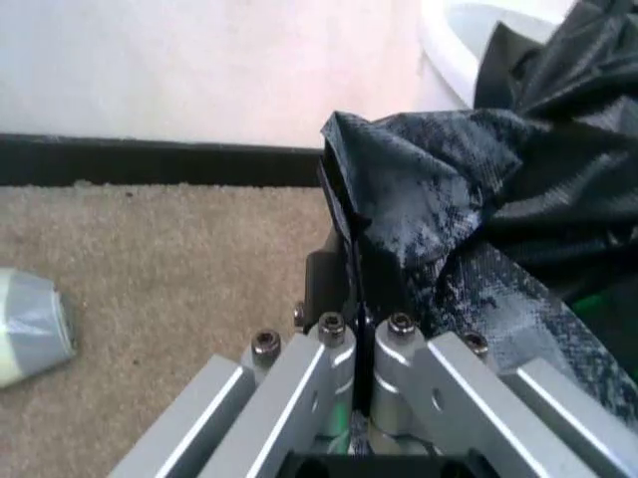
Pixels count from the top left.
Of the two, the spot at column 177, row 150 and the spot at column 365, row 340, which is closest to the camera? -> the spot at column 365, row 340
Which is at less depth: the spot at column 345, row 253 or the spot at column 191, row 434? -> Looks like the spot at column 191, row 434.
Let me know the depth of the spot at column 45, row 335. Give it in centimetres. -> Its depth is about 26.5 centimetres.
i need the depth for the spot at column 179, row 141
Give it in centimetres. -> Its depth is about 42.6 centimetres.
